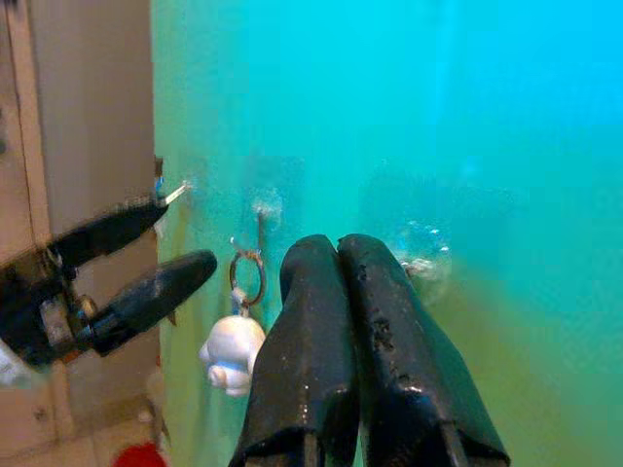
Q: Pixel (292, 324) to pixel (27, 93), how far? In cm, please.
A: About 101.1 cm.
Q: By how much does the camera's distance to pixel (90, 116) exceed its distance to pixel (596, 339)? In cm, please.
A: About 79.6 cm.
Q: Tell me the distance from the viewpoint to pixel (27, 93). In cm, please.
A: About 82.6 cm.
Q: distance from pixel (314, 145) to pixel (314, 289)? In cm, please.
A: About 8.9 cm.
